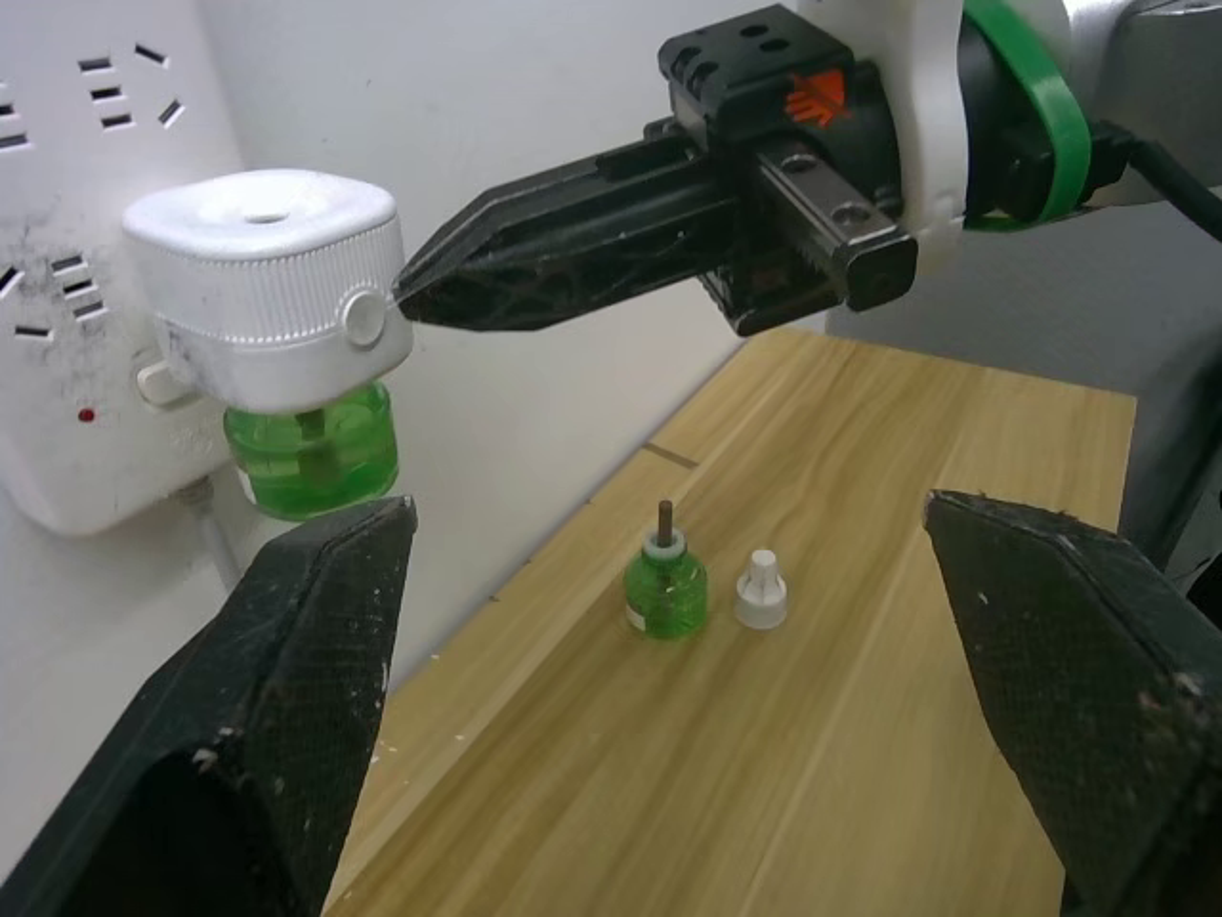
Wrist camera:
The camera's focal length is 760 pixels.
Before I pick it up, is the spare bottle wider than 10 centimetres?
No

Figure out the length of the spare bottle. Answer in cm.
7.8 centimetres

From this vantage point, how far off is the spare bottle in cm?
39.6 centimetres

